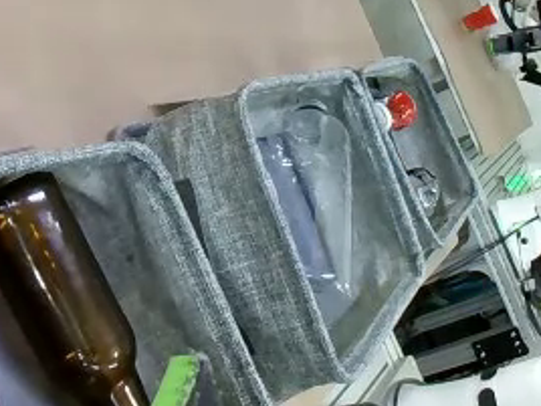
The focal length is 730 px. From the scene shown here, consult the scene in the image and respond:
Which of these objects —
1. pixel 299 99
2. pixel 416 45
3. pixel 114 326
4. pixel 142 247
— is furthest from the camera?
pixel 416 45

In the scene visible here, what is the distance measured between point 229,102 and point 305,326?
0.511 ft

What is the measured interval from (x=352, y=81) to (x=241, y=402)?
375 mm

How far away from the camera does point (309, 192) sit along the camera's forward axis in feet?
2.387

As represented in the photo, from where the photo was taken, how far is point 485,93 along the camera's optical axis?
218.9cm

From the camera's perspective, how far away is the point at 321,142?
0.730 metres

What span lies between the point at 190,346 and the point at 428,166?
65.9 cm

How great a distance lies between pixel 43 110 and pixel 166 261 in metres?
0.139

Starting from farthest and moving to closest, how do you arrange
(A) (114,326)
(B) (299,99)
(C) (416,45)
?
(C) (416,45) → (B) (299,99) → (A) (114,326)

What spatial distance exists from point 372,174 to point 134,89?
269 mm

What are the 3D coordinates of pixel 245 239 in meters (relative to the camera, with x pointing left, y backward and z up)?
(0.017, -0.481, -0.024)

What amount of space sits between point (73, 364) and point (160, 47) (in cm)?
34.0

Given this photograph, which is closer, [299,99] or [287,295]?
[287,295]

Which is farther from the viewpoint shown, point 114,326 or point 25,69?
point 25,69

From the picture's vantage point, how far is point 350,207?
2.407 feet

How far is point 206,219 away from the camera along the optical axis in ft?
1.598

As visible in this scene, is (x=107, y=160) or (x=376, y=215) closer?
(x=107, y=160)

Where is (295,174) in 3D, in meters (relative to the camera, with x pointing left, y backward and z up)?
(-0.025, -0.727, 0.028)

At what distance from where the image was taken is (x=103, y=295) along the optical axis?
374 mm

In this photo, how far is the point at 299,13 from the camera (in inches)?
36.30

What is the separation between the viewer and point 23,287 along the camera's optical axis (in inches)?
13.70

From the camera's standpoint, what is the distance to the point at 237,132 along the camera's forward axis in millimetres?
476

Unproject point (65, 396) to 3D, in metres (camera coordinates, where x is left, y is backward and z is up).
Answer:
(0.119, -0.405, -0.113)
